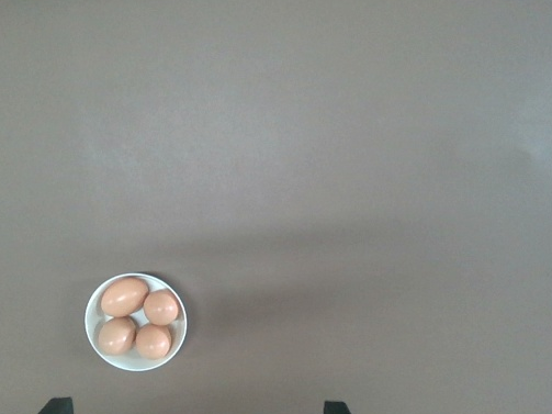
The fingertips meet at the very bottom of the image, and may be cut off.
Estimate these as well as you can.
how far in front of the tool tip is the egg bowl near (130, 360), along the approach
340 millimetres
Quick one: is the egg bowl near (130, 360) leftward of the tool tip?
yes
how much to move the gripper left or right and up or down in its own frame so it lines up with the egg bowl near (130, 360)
left 108 millimetres and down 108 millimetres
